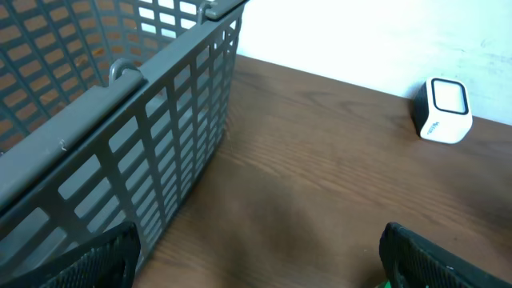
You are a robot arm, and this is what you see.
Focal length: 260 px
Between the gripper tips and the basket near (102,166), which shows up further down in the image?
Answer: the gripper tips
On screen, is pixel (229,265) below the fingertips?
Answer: yes
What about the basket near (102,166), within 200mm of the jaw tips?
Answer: yes
